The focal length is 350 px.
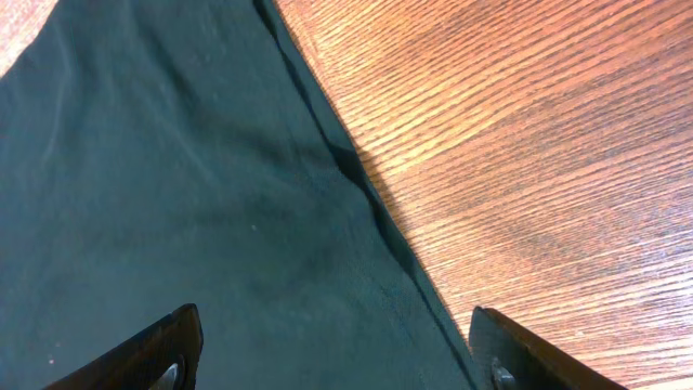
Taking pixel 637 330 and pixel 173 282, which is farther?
pixel 173 282

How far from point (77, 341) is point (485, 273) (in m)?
0.29

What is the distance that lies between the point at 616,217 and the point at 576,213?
14mm

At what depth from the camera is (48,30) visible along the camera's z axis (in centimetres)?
24.1

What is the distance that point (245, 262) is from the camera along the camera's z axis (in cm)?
20.1

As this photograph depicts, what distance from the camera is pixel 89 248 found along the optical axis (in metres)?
0.25

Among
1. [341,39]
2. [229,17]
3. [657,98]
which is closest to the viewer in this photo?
[657,98]

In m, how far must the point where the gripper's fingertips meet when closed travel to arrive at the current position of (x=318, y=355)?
0.11

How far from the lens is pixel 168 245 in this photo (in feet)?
0.72

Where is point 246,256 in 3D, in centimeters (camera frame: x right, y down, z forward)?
(-5.5, 3.6, 20.1)

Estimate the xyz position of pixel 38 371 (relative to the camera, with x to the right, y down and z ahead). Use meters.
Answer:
(-0.247, 0.143, 0.282)

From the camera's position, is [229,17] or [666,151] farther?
[229,17]

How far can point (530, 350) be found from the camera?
6.8 cm

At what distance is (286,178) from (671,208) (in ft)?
0.54

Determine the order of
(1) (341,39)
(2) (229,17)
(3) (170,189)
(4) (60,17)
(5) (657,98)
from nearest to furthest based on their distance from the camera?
1. (5) (657,98)
2. (1) (341,39)
3. (2) (229,17)
4. (3) (170,189)
5. (4) (60,17)

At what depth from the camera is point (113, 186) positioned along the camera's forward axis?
233 millimetres

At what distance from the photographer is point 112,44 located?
222mm

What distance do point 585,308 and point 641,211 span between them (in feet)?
0.14

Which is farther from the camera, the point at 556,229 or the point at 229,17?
the point at 229,17

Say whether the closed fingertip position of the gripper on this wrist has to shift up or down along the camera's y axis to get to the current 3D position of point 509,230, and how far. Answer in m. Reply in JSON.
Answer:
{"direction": "up", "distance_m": 0.019}

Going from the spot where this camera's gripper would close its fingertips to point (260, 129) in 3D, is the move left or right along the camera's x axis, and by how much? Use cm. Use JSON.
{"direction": "left", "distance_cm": 4.5}

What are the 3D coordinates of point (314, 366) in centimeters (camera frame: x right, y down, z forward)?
(-1.6, 9.5, 19.1)

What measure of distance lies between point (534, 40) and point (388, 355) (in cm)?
15.8

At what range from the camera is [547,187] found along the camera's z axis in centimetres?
14.5

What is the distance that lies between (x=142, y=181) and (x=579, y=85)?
0.789ft

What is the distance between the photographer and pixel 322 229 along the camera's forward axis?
0.598 feet

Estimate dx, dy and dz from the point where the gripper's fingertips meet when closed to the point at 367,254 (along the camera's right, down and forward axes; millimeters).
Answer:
(12, -5, 80)
